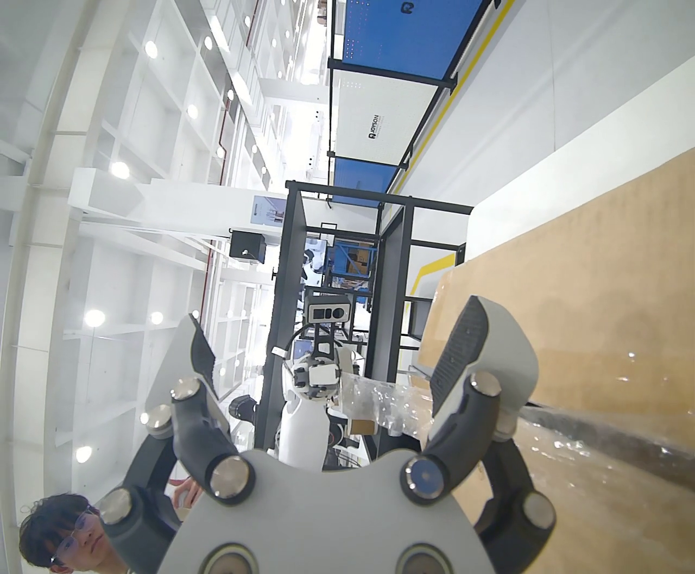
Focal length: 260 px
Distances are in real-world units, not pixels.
Q: distance between the spot at pixel (252, 236) and the spot at pixel (543, 339)? Answer: 11.9ft
Q: distance between the spot at pixel (128, 366) and the spot at pixel (57, 212)? Answer: 8.0ft
Q: distance between the spot at pixel (560, 158) and the spot at pixel (283, 122)? Answer: 19.5ft
Of the spot at pixel (239, 488) and the spot at pixel (57, 212), which has the smaller depth? Answer: The spot at pixel (239, 488)
i need the depth for the spot at pixel (283, 122) Answer: 17.0ft
how much farther is the spot at pixel (560, 158) compared to the spot at pixel (543, 339) Answer: 0.7ft
Looking at this photo, what's the depth of the spot at pixel (128, 366)? Answer: 13.2ft
What's the camera depth reading for the spot at pixel (252, 236)? Answer: 11.3ft
